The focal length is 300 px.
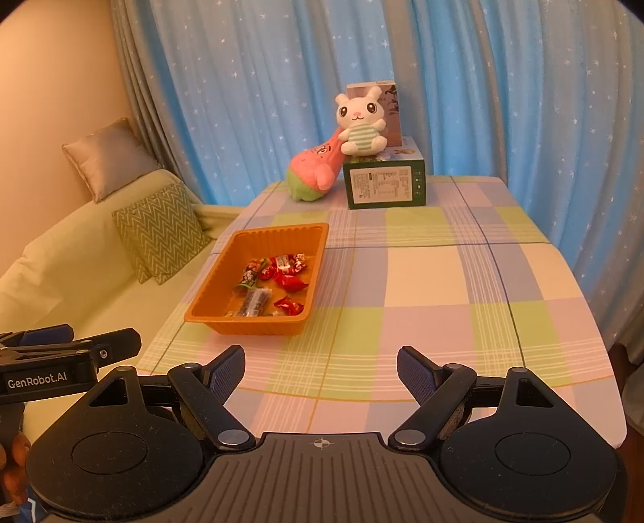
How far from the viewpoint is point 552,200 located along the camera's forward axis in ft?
2.62

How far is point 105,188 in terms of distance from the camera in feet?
3.85

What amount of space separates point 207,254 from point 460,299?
1.24 m

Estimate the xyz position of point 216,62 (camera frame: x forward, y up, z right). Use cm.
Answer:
(103.4, 96.2, -46.3)

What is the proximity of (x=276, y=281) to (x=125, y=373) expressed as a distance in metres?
0.50

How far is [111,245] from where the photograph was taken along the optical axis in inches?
46.68

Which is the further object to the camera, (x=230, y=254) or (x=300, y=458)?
(x=230, y=254)

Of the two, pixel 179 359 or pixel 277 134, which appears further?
pixel 277 134

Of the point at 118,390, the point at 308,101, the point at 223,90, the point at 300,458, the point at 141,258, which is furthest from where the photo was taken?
the point at 141,258

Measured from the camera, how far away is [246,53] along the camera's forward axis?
95.7cm

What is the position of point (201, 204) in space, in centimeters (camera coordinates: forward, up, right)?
(150.9, 39.8, -64.0)

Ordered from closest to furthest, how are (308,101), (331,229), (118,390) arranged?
1. (118,390)
2. (331,229)
3. (308,101)

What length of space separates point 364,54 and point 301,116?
1.129ft

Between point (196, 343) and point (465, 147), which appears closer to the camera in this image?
point (196, 343)

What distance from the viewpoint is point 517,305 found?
43.5cm

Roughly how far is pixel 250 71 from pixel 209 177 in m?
0.67

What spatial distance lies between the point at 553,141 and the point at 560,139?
0.091 ft

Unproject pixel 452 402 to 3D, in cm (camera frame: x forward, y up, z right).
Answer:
(7.0, -3.3, 3.5)

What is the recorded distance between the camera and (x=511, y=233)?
1.923 ft

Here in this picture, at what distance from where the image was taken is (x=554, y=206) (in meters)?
0.80

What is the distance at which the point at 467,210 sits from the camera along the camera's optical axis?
68.8 centimetres

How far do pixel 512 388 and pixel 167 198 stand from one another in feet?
5.00

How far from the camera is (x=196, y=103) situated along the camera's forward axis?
122.6cm
